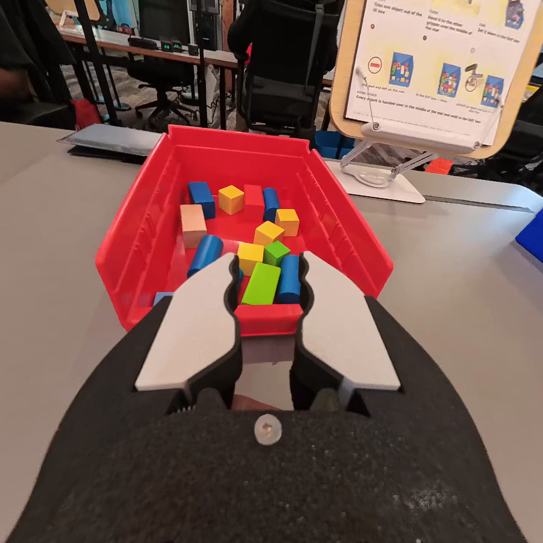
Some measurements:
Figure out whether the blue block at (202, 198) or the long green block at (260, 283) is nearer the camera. The long green block.
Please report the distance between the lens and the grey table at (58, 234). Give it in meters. Estimated at 0.289 metres.
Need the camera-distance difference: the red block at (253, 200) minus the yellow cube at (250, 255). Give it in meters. Estimated 0.086 metres.
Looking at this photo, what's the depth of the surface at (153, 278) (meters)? 0.221 metres, roughly.
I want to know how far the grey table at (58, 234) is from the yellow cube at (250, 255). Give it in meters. Around 0.247 metres.
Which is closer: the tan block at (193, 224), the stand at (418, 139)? The tan block.
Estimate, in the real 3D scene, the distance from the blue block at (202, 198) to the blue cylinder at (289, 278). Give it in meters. Around 0.185 metres, point to point.
